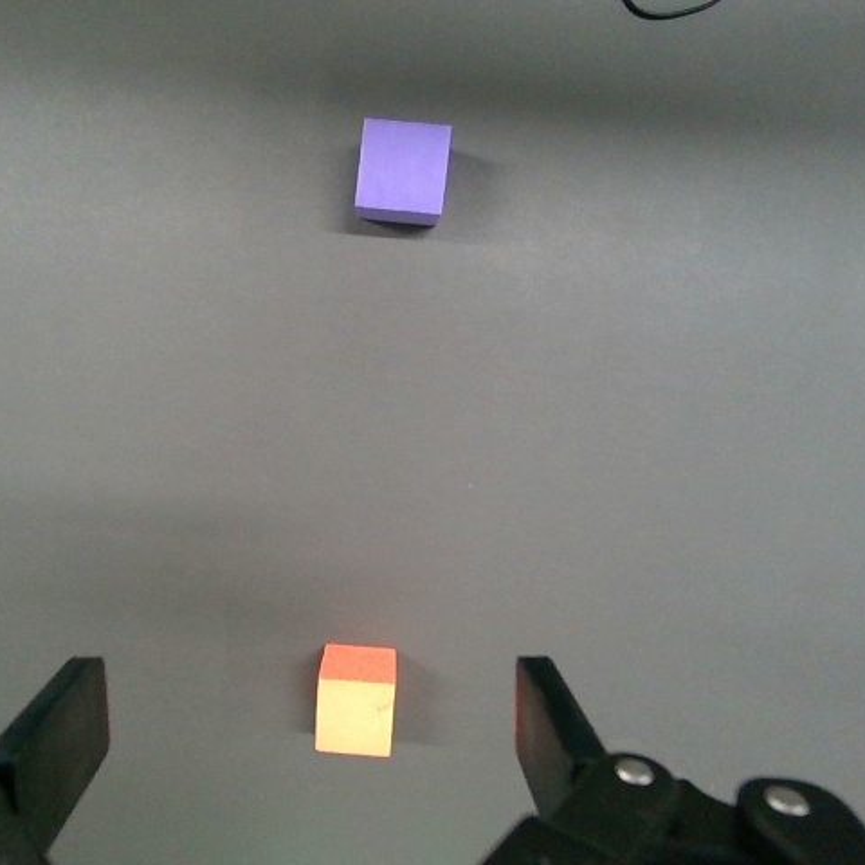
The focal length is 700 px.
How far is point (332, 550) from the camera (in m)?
0.586
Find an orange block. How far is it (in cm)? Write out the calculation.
Position in the image: (357, 674)
Opposite edges: (352, 754), (359, 648)
Size in the image = sqrt((359 - 352)^2 + (754 - 648)^2) = 106 px
Physical size: about 8.1 cm
Depth = focal length * physical size / size in the image = 700 * 8.1 / 106 = 53.5 cm
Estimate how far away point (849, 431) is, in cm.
54.3
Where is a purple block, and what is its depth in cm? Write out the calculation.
Position in the image: (404, 157)
Opposite edges: (397, 222), (408, 124)
Size in the image = sqrt((408 - 397)^2 + (222 - 124)^2) = 99 px
Physical size: about 6.6 cm
Depth = focal length * physical size / size in the image = 700 * 6.6 / 99 = 46.7 cm
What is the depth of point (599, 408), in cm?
55.4
